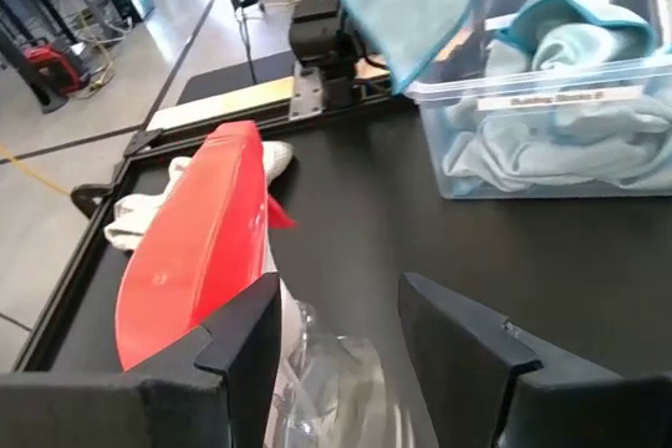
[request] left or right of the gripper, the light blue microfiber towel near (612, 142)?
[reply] Looks like right.
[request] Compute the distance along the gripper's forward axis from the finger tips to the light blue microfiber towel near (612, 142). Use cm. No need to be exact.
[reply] 24 cm.
